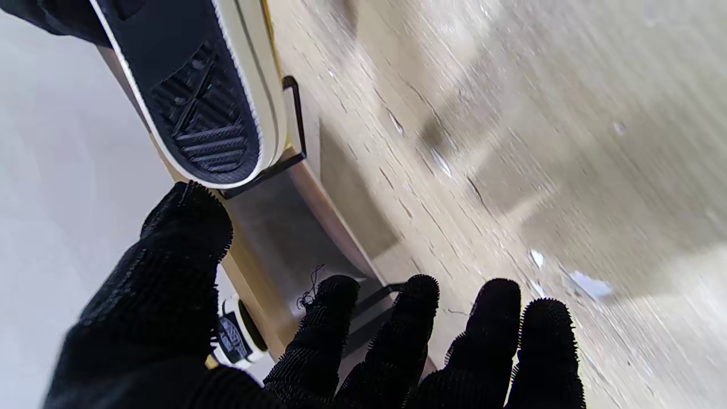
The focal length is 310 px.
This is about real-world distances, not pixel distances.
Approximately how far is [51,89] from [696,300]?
2.781ft

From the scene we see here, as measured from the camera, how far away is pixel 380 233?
381mm

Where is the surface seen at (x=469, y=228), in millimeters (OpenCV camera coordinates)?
(69, 7, 188)

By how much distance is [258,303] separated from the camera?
12.17 inches

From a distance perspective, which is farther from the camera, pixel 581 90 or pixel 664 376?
pixel 664 376

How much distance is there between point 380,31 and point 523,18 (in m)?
0.086

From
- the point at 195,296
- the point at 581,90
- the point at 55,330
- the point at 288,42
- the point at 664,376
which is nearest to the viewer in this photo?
the point at 195,296

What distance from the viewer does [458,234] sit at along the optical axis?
8.08 inches

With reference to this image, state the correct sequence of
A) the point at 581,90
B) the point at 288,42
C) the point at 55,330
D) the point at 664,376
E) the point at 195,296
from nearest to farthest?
the point at 195,296, the point at 581,90, the point at 664,376, the point at 288,42, the point at 55,330

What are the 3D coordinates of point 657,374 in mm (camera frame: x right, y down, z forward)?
(119, 61, 119)

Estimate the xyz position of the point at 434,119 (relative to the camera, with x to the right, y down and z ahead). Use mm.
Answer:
(41, -51, 161)

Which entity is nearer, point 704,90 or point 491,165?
point 704,90

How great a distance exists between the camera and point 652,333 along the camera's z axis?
11.2 cm

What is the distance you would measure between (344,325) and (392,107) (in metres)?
0.136

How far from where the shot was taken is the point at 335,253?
563 mm

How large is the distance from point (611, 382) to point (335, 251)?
17.62 inches

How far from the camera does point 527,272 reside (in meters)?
0.160

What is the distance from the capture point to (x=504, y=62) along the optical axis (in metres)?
0.107

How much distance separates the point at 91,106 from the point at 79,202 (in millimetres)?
184

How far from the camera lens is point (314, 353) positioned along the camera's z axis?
0.351ft

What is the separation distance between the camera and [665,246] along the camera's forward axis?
92 millimetres

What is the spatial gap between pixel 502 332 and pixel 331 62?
0.218m

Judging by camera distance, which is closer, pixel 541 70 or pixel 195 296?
pixel 195 296
